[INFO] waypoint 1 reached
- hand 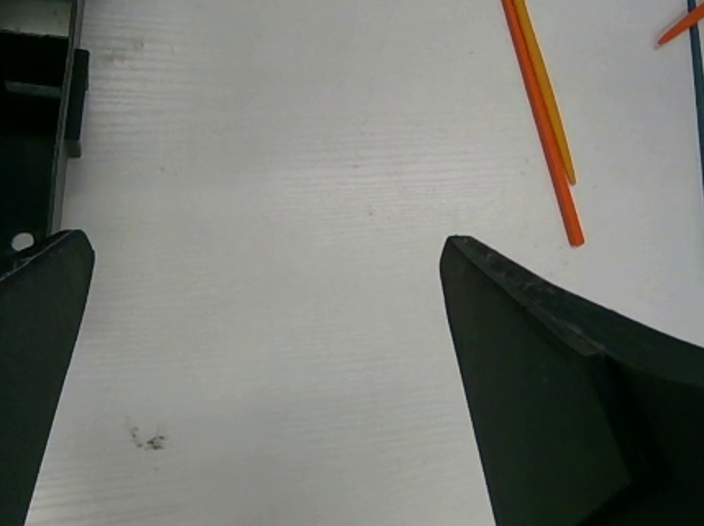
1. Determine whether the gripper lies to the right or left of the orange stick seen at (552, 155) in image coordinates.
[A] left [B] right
A
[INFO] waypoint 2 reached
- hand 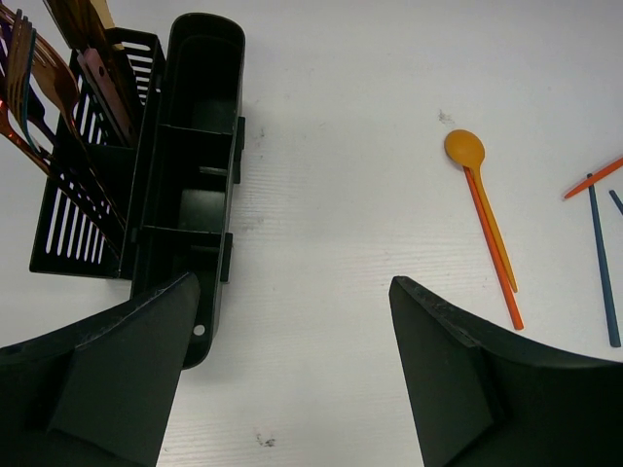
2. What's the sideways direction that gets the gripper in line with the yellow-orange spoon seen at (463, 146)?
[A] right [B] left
A
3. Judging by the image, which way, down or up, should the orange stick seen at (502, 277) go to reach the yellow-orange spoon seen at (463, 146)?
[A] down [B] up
B
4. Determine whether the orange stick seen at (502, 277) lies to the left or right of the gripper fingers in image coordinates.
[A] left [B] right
B
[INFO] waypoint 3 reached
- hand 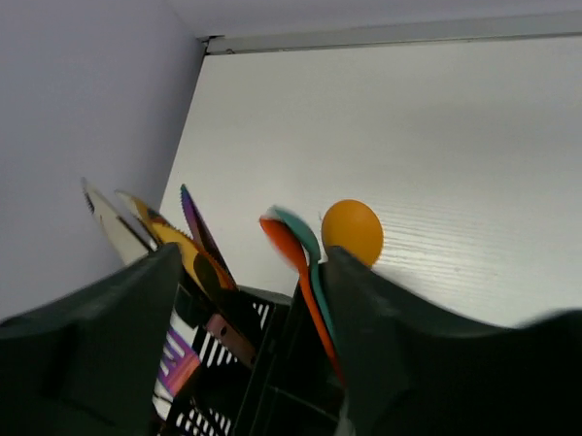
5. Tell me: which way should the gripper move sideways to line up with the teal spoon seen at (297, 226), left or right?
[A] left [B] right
B
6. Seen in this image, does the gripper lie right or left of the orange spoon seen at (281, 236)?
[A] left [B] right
A
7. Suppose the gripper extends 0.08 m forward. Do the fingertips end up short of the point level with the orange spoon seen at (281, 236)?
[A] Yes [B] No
B
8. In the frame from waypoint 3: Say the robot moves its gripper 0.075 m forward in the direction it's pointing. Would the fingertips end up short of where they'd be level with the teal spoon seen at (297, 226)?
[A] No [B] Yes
A
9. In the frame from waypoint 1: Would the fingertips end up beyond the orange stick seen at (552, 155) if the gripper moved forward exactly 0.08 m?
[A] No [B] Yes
A
